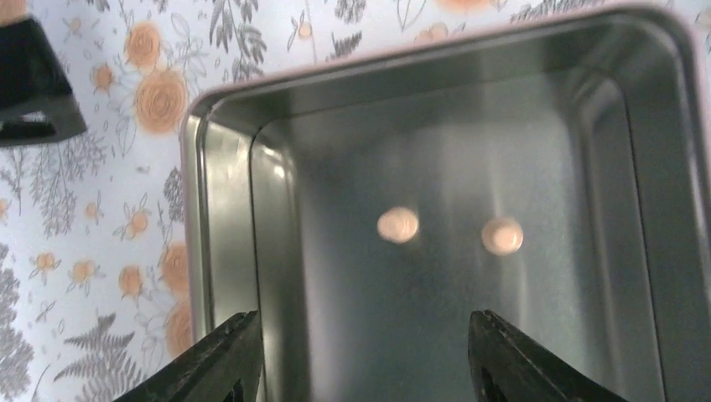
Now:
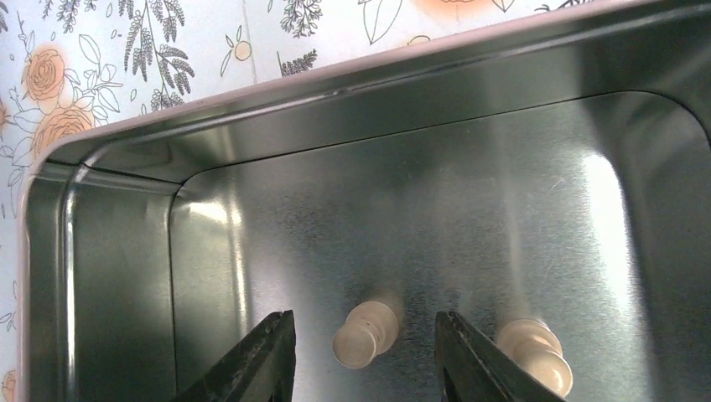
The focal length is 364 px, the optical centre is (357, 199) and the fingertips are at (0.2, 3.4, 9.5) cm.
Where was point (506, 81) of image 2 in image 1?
[495, 60]
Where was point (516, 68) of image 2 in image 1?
[503, 52]
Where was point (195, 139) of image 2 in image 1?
[275, 97]
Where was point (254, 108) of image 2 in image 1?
[320, 76]
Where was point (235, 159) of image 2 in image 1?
[297, 111]
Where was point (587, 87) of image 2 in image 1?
[550, 64]
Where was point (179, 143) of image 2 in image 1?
[264, 100]
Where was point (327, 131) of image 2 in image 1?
[365, 93]
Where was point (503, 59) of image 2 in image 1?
[491, 47]
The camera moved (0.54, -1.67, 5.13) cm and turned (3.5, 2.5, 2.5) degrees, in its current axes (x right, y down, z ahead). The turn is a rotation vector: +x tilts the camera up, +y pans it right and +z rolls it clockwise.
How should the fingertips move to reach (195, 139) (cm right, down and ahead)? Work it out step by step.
Match in image 1: (275, 97)
Lens distortion: small
Corrected for the turn = (275, 97) rotated by (-3.5, -2.5, -2.5) degrees = (256, 124)
Parallax in x = 256 - 195 = 61 px
Pixels from centre = 256 - 357 = -101 px
Depth = (focal length · move right - pixels from centre · move ahead) / parallax = (364 · 0.54 - (-101) · 5.13) / 61 = (196.56 - (-518.13)) / 61 = 714.69 / 61 = 11.7 cm
Right of the camera = (x - centre x) · depth / focal length = (195 - 357) · 11.7 / 364 = -5.2 cm
Down from the camera = (y - centre y) · depth / focal length = (139 - 199) · 11.7 / 364 = -1.9 cm
From the fingertips = (right, down, depth) - fingertips = (-5.2, -1.9, 11.7) - (0.2, 3.4, 9.5) = (-5.4, -5.3, 2.2) cm
Would closing now pinch that exact spot? no
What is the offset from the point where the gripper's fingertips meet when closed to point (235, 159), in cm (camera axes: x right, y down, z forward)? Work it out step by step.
Match in image 1: (297, 111)
Lens distortion: small
Corrected for the turn = (297, 111) rotated by (-3.5, -2.5, -2.5) degrees = (278, 137)
Parallax in x = 278 - 235 = 43 px
Pixels from centre = 278 - 357 = -79 px
Depth = (focal length · move right - pixels from centre · move ahead) / parallax = (364 · 0.54 - (-79) · 5.13) / 43 = (196.56 - (-405.27)) / 43 = 601.83 / 43 = 14.0 cm
Right of the camera = (x - centre x) · depth / focal length = (235 - 357) · 14.0 / 364 = -4.7 cm
Down from the camera = (y - centre y) · depth / focal length = (159 - 199) · 14.0 / 364 = -1.5 cm
From the fingertips = (right, down, depth) - fingertips = (-4.7, -1.5, 14.0) - (0.2, 3.4, 9.5) = (-4.9, -4.9, 4.5) cm
Would closing now pinch that exact spot? no
